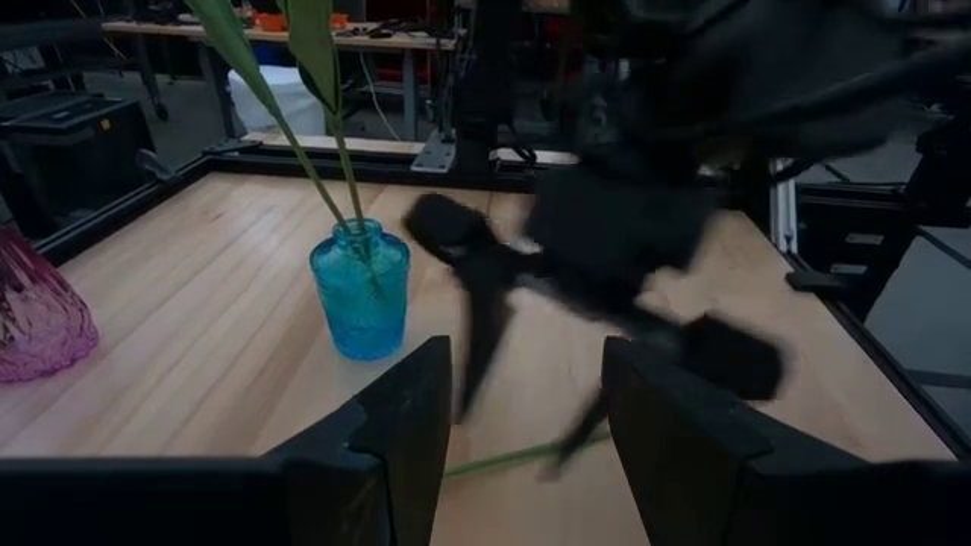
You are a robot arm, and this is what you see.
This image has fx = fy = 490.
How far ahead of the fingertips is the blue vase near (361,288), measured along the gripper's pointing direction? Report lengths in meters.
0.210
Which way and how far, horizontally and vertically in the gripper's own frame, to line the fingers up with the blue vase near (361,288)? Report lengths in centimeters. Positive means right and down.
[-9.6, 6.4]
